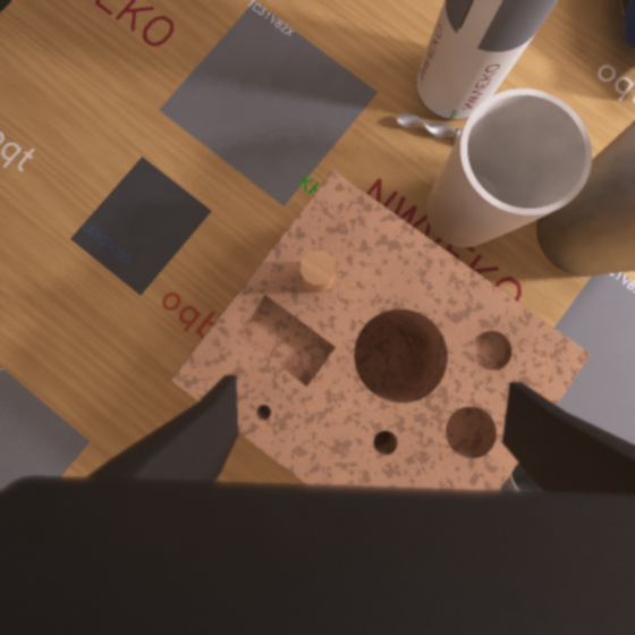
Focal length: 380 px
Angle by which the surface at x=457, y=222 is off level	85°
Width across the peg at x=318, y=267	16 mm
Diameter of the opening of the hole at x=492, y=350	20 mm
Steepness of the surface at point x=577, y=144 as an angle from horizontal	87°
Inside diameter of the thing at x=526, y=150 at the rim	58 mm
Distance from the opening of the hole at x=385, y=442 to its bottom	20 mm
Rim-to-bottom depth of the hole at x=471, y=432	18 mm
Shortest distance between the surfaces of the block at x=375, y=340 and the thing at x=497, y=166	26 mm
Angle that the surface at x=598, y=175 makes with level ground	83°
